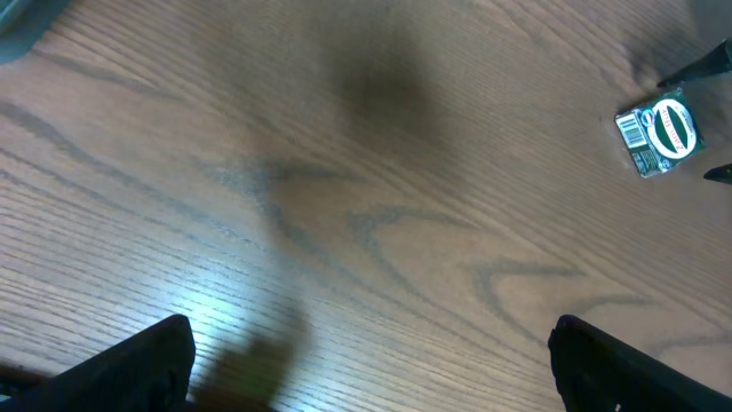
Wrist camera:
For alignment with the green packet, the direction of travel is right.
